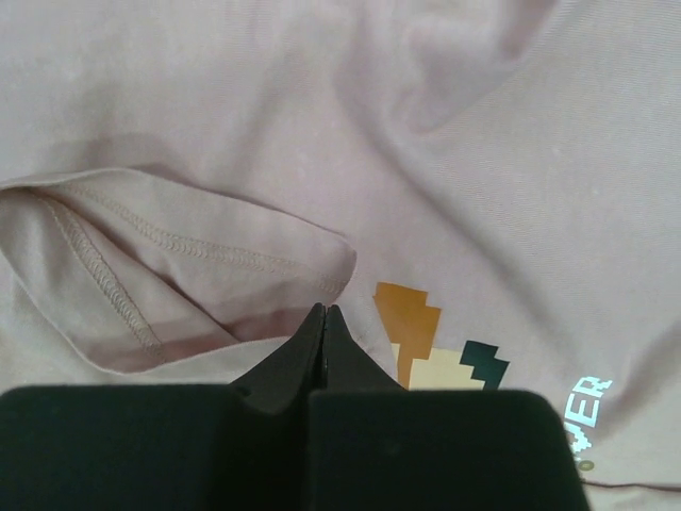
Query: The surface at [565, 347] or the surface at [359, 108], which one's closer?
Result: The surface at [359, 108].
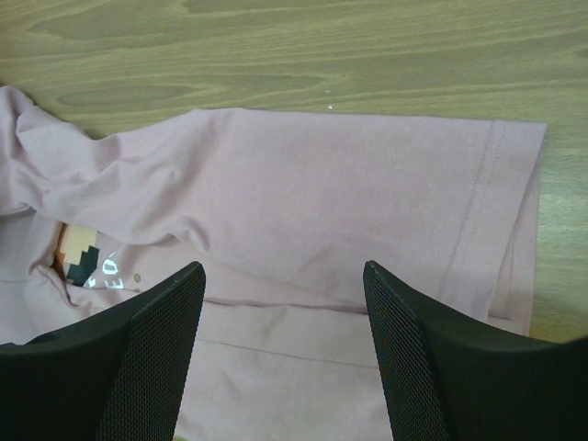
Query: The surface at [42, 98] or the surface at [257, 319], which one's closer?
Result: The surface at [257, 319].
